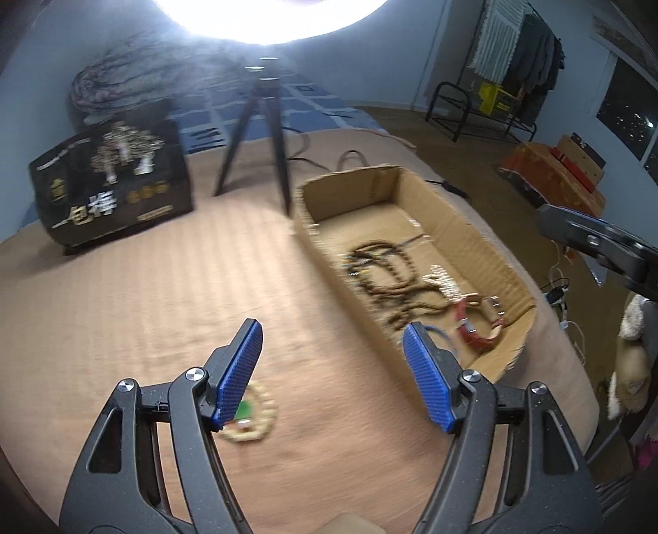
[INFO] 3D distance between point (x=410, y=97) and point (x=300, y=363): 2156 mm
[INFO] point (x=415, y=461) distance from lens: 162 mm
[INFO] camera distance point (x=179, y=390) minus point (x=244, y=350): -30 mm
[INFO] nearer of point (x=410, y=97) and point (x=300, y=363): Point (x=300, y=363)
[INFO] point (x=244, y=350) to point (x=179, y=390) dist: 33 mm
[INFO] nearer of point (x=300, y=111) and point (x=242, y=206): Point (x=242, y=206)
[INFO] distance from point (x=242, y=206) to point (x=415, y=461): 356 mm
